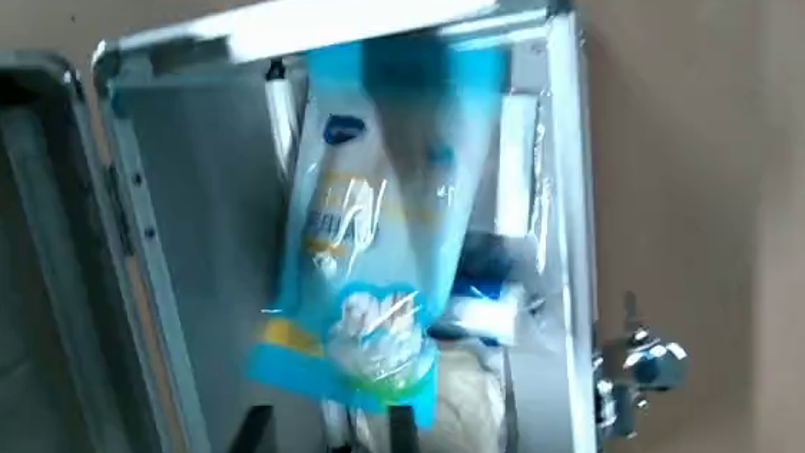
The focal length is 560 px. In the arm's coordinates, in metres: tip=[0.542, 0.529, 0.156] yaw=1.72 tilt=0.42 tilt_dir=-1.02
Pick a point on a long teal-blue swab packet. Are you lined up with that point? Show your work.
Long teal-blue swab packet: at (370, 235)
Where the gripper would land: (440, 291)
Error right in the picture: about -0.037 m
Error up in the picture: about 0.021 m
Picture right, in the arm's axes = (cos(yaw), sin(yaw)) = (cos(1.72), sin(1.72)) = (-0.149, 0.989)
Picture up, in the arm's axes = (-sin(yaw), cos(yaw)) = (-0.989, -0.149)
Move = error right * picture right + error up * picture up = -0.037 * (-0.149, 0.989) + 0.021 * (-0.989, -0.149) = (-0.015, -0.040) m
Goal = tip + move = (0.542, 0.529) + (-0.015, -0.040) = (0.527, 0.489) m
Distance to move = sqrt((-0.015)^2 + (-0.040)^2) = 0.043 m
Lined up (within 0.02 m)? 0.043 >= 0.02, so no
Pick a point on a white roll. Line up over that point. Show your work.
White roll: at (454, 415)
Where the gripper would land: (440, 291)
Error right in the picture: about 0.006 m
Error up in the picture: about -0.074 m
Picture right, in the arm's axes = (cos(yaw), sin(yaw)) = (cos(1.72), sin(1.72)) = (-0.149, 0.989)
Picture up, in the arm's axes = (-sin(yaw), cos(yaw)) = (-0.989, -0.149)
Move = error right * picture right + error up * picture up = 0.006 * (-0.149, 0.989) + (-0.074) * (-0.989, -0.149) = (0.072, 0.017) m
Goal = tip + move = (0.542, 0.529) + (0.072, 0.017) = (0.614, 0.546) m
Distance to move = sqrt(0.072^2 + 0.017^2) = 0.074 m
Lined up before moving (within 0.02 m)? 0.074 >= 0.02, so no
